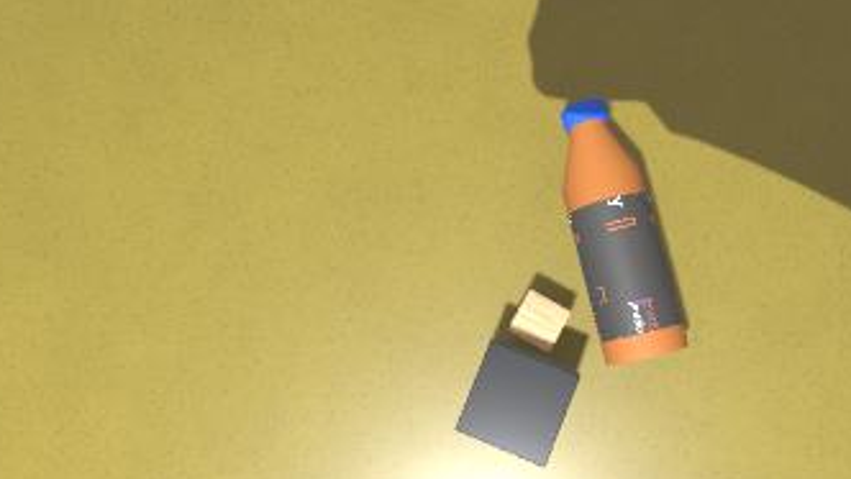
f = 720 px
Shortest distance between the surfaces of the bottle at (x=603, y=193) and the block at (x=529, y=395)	1.9 centimeters
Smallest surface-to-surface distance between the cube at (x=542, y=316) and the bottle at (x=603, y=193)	1.3 centimeters
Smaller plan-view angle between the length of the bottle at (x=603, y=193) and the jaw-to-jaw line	76°
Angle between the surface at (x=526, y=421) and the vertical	90°
